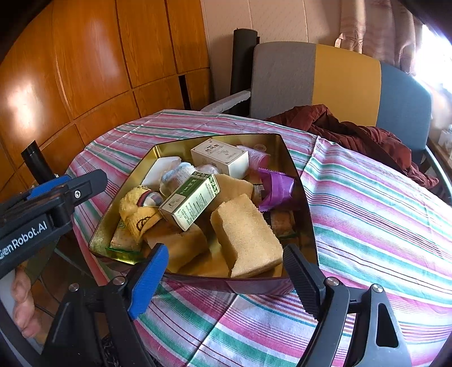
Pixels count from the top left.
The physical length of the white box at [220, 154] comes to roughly 4.4 in.
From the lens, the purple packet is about 8.1 in away.
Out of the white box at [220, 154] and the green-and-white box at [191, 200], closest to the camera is the green-and-white box.
